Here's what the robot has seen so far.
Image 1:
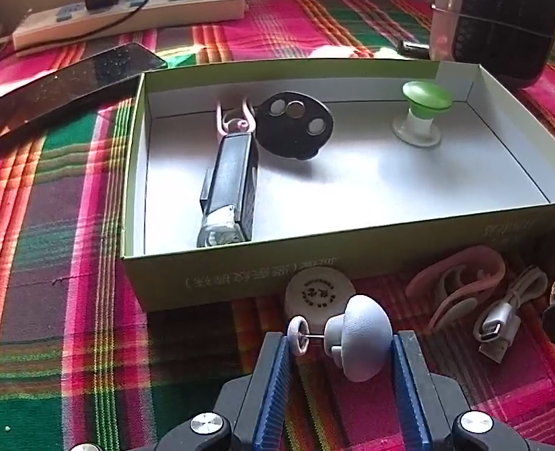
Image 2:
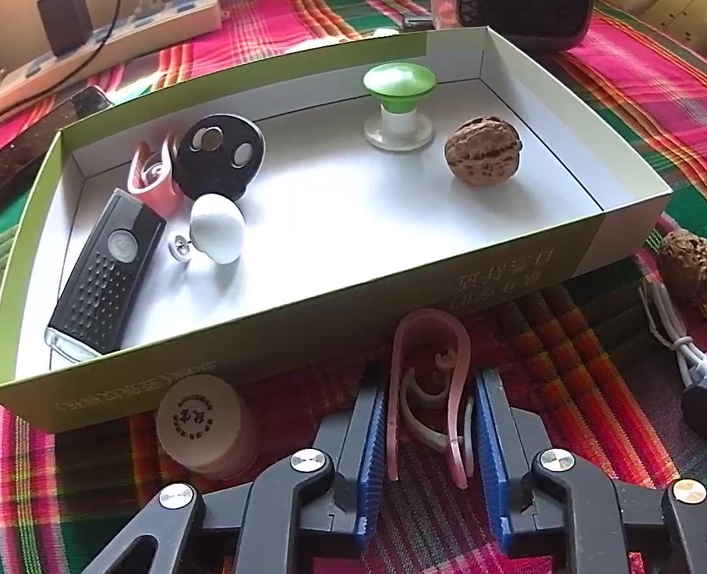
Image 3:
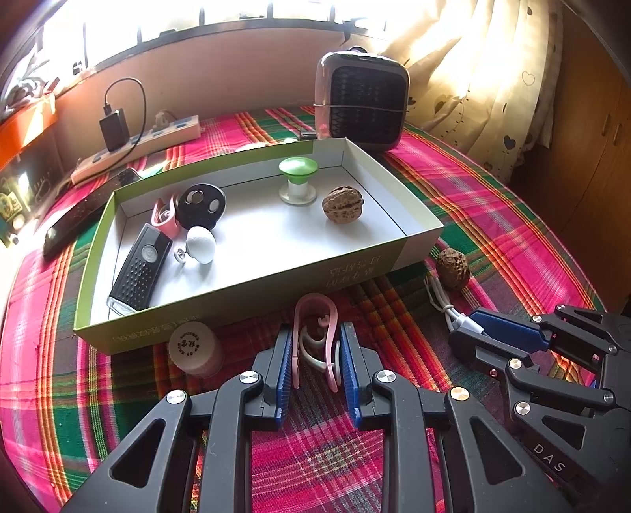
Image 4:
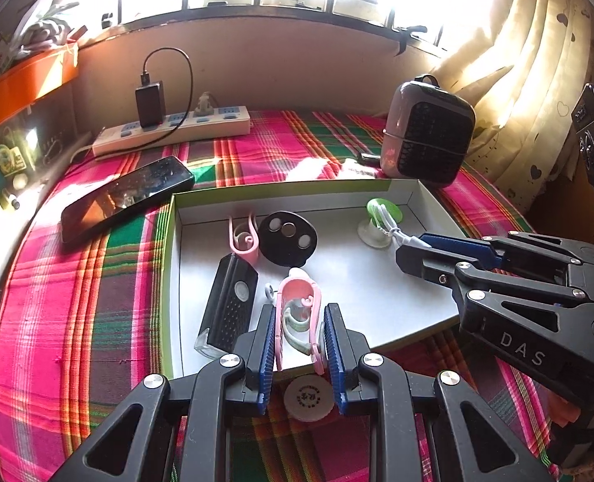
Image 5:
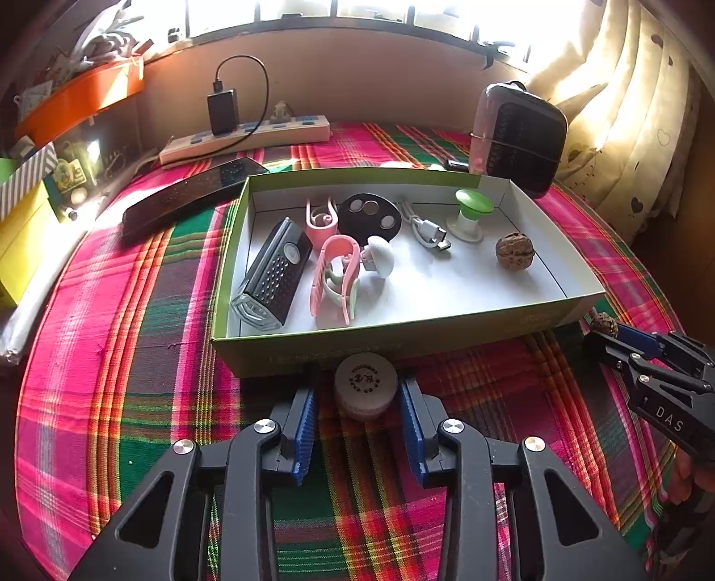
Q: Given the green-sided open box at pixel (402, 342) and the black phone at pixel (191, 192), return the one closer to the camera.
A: The green-sided open box.
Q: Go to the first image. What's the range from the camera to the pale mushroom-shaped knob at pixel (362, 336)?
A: 10.7 centimeters.
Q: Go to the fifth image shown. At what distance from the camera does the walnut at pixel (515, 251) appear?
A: 17.1 centimeters.
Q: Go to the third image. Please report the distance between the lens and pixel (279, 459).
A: 8.9 centimeters.
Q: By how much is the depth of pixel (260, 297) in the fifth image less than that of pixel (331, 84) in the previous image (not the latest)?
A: 32.7 centimeters.
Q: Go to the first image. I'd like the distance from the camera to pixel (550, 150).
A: 21.1 centimeters.
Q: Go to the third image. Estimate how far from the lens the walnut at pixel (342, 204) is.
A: 17.2 centimeters.
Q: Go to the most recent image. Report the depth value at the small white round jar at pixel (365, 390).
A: 10.6 centimeters.
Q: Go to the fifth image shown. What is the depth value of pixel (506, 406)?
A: 12.2 centimeters.
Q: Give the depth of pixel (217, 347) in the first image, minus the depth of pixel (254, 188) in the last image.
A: -3.2 centimeters.
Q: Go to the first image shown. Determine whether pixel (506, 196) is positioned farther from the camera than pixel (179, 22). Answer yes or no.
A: No.
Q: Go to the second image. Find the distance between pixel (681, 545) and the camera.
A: 4.6 centimeters.
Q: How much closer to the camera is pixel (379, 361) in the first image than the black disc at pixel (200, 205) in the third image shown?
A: 6.1 centimeters.
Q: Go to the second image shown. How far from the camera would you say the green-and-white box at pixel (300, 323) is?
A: 11.2 centimeters.
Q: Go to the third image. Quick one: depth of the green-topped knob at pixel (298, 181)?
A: 18.9 centimeters.
